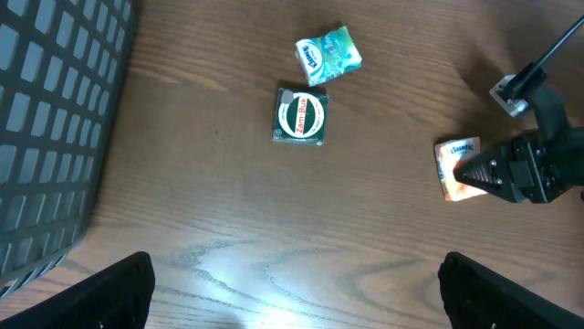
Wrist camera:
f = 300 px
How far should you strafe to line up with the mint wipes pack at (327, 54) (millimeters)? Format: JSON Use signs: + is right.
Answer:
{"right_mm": 39}
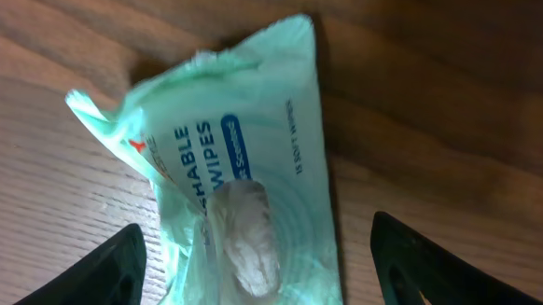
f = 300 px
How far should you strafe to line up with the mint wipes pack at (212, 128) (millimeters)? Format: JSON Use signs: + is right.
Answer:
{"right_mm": -11}
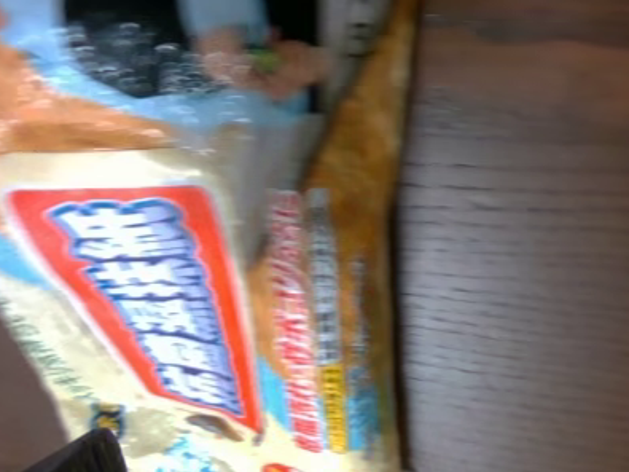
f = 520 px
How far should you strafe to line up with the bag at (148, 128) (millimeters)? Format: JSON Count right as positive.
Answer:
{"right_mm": -41}
